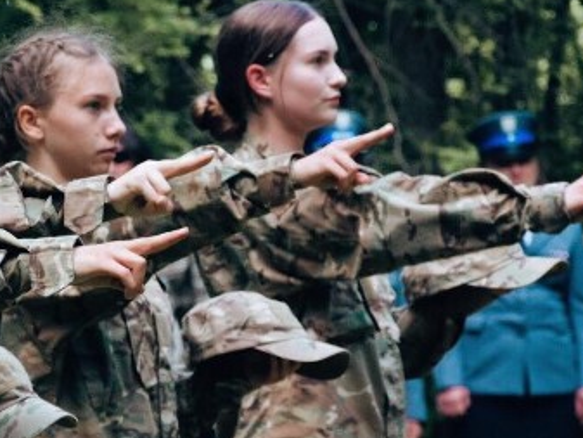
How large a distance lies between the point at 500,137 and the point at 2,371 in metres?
6.10

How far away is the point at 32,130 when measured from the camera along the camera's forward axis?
5.38m

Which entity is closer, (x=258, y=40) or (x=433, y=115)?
(x=258, y=40)

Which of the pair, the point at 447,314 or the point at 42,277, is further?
the point at 447,314

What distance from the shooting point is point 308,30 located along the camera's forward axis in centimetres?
574

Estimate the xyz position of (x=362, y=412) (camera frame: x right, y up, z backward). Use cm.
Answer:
(18, -49, -553)

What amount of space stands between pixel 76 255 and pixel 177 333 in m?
2.48

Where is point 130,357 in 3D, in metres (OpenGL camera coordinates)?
(-0.39, -0.33, -5.19)

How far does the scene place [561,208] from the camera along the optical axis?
204 inches

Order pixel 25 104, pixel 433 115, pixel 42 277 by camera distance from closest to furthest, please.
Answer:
pixel 42 277
pixel 25 104
pixel 433 115

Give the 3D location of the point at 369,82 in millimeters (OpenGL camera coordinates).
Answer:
(447, 789, -12551)

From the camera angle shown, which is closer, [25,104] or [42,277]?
[42,277]

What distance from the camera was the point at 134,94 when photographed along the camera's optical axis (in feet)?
37.7

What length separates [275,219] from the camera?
5.37m

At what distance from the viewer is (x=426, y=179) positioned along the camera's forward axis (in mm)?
5394

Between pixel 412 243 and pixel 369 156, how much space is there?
6.85 metres

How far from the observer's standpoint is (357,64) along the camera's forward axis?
12.7 metres

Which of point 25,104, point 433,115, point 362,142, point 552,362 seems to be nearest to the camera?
point 362,142

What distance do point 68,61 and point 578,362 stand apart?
544cm

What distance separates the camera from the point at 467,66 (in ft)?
40.9

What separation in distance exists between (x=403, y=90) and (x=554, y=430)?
2.97 metres

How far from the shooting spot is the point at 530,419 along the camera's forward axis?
10.1m

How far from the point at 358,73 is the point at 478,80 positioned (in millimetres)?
693
